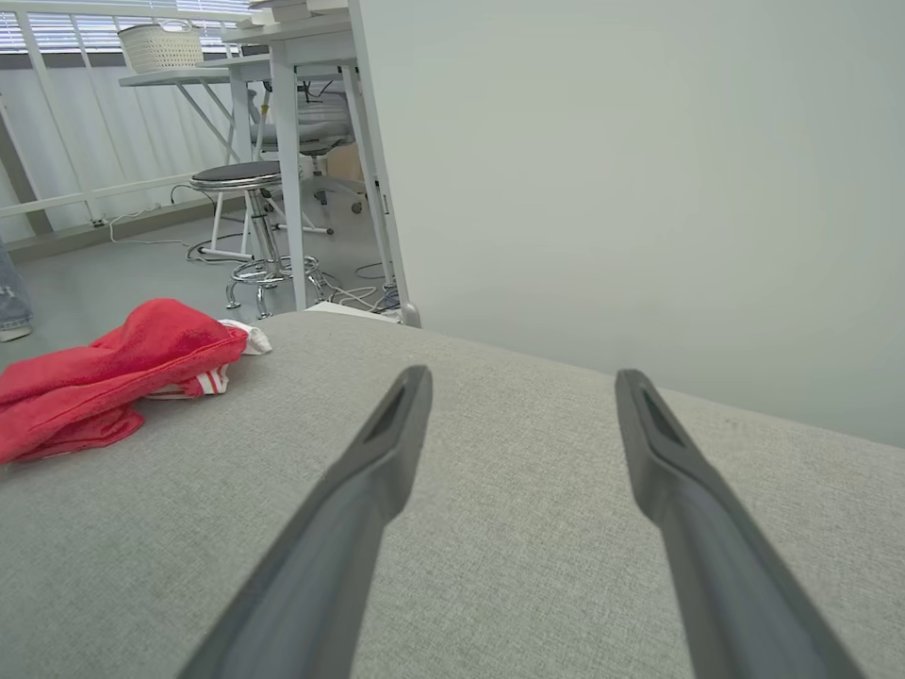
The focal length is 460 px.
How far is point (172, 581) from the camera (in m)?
0.278
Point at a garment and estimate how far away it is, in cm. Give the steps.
Pixel: (97, 377)
Edge pixels: (78, 347), (121, 439)
Span in the image = √((121 - 78)² + (439 - 347)²) = 102 px
Real span ≈ 8.8 cm
Distance = focal length × real span / span in the image = 460 × 8.8 / 102 = 39.7 cm
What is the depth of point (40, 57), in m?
2.132
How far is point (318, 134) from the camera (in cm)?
248.2
